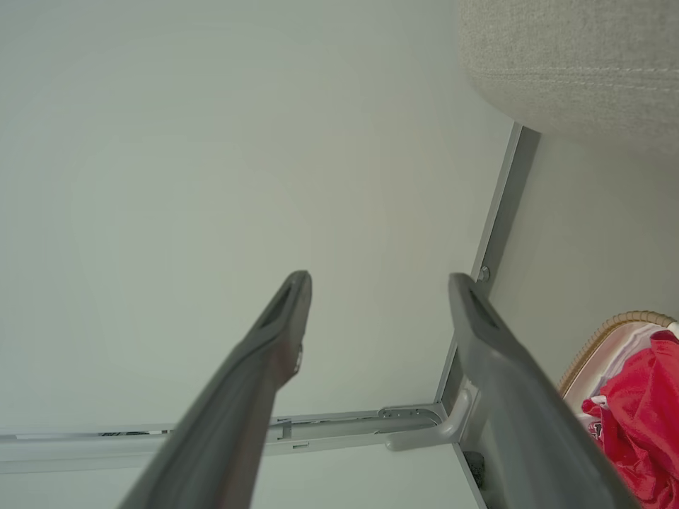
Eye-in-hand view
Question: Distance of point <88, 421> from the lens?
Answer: 82.0 centimetres.

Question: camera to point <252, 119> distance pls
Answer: 58.9 centimetres.

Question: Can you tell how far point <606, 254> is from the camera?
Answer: 50.3 centimetres.

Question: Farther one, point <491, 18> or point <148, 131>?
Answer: Point <148, 131>.

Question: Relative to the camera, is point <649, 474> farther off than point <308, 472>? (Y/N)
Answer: N.

